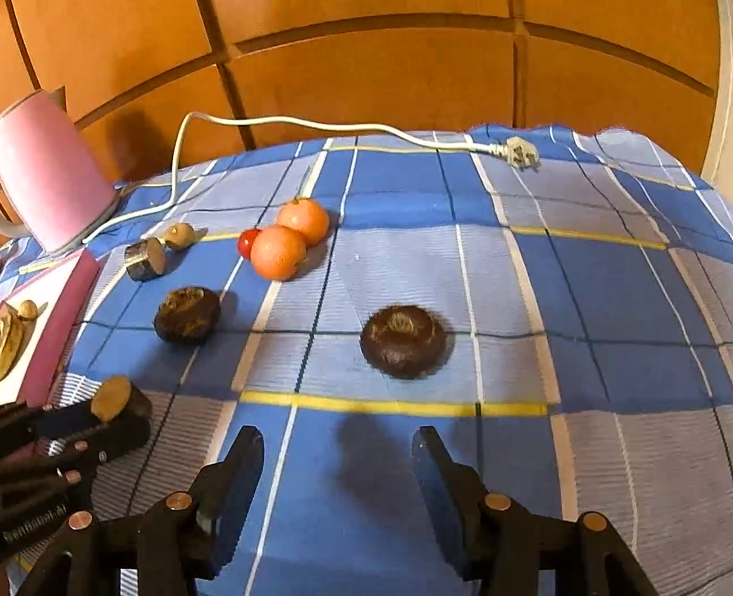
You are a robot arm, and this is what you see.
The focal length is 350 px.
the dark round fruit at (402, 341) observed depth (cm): 16.8
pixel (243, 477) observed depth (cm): 8.4
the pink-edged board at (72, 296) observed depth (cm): 24.0
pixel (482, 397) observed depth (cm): 16.2
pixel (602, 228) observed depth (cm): 25.2
